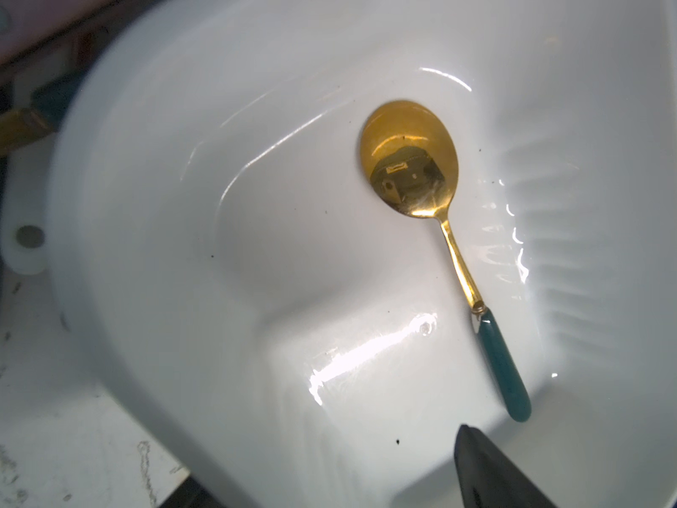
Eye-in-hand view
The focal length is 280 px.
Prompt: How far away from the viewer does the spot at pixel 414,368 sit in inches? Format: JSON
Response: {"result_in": 5.6}

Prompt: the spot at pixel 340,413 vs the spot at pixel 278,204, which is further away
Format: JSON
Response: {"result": "spot at pixel 340,413"}

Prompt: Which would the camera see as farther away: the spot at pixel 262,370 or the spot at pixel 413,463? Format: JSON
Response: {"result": "spot at pixel 413,463"}

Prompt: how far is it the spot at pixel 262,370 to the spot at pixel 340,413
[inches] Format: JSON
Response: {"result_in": 1.8}

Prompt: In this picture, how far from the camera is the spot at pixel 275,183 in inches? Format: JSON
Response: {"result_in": 4.3}

